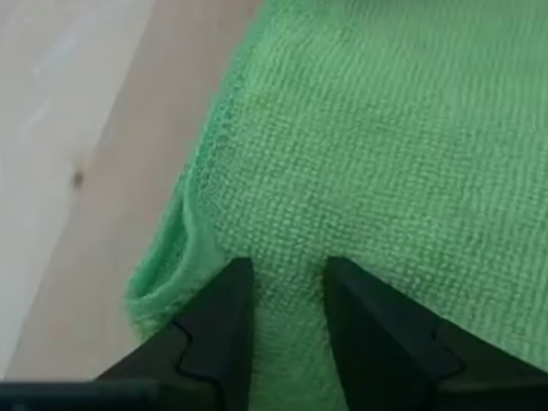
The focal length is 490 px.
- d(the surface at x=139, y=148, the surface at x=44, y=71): 0.042 meters.
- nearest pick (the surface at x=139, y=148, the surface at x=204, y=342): The surface at x=204, y=342.
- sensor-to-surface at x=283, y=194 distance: 0.116 meters.
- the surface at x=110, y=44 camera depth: 0.145 meters.
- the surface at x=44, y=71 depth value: 0.141 meters.
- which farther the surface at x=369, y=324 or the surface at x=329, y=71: The surface at x=329, y=71.
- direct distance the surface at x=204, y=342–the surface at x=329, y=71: 0.085 meters.
